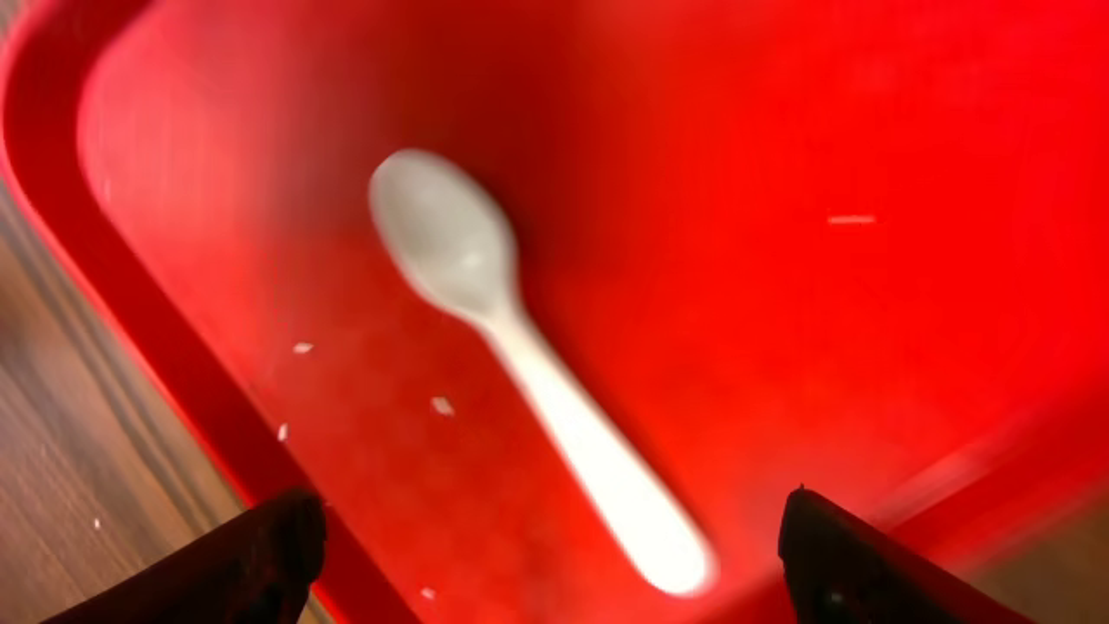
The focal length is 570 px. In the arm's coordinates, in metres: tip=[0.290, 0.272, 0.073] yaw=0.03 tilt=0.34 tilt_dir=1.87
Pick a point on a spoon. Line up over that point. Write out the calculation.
Spoon: pixel (518, 375)
Where the gripper would land: (575, 400)
Offset right in the picture ~ -0.017 m
Offset up in the picture ~ 0.008 m
Picture right, in the arm's axes = (cos(yaw), sin(yaw)) = (cos(0.03), sin(0.03)) = (1.000, 0.030)
Picture up, in the arm's axes = (-sin(yaw), cos(yaw)) = (-0.030, 1.000)
Move = offset right * picture right + offset up * picture up = -0.017 * (1.000, 0.030) + 0.008 * (-0.030, 1.000) = (-0.017, 0.007) m
Goal = tip + move = (0.290, 0.272) + (-0.017, 0.007) = (0.273, 0.279) m
Length of the move = sqrt((-0.017)**2 + 0.007**2) = 0.018 m
Lined up already (within 0.02 m)? 0.018 < 0.02, so yes
